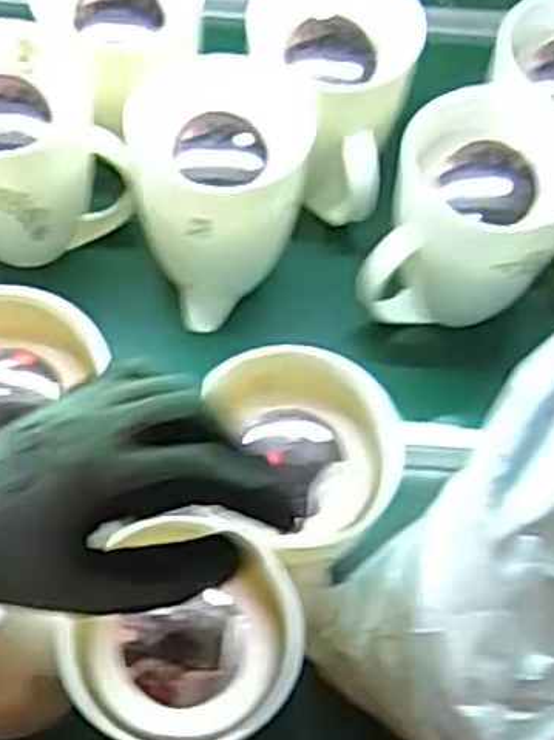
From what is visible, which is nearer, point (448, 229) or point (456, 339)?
point (448, 229)

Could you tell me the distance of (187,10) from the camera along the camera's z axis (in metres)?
0.896

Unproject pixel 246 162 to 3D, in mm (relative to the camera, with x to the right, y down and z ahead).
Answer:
(-27, -173, 831)

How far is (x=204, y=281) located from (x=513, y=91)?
32.4 cm

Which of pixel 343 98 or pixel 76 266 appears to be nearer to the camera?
pixel 343 98

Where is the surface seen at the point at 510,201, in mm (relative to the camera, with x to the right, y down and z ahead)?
(201, -142, 849)

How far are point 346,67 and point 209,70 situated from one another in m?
0.135

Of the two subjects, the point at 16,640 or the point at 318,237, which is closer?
the point at 16,640

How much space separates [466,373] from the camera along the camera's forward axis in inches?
36.28

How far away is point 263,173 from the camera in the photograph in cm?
81.7

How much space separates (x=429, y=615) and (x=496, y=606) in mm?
159

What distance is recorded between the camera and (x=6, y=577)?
363 millimetres

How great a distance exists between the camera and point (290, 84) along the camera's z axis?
86.5cm

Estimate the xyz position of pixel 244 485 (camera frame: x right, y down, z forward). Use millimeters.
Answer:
(-13, 45, 358)

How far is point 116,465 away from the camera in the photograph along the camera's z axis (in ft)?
1.141

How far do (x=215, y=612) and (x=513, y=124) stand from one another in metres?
0.511

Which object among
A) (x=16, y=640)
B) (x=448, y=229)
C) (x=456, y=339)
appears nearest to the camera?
(x=16, y=640)

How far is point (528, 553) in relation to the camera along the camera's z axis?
44.7cm

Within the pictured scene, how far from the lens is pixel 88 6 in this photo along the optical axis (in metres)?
0.913

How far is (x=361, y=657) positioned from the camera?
70.0cm

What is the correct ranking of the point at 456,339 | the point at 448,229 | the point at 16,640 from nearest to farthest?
the point at 16,640 → the point at 448,229 → the point at 456,339

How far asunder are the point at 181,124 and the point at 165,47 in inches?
3.06

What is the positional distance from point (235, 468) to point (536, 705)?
190mm
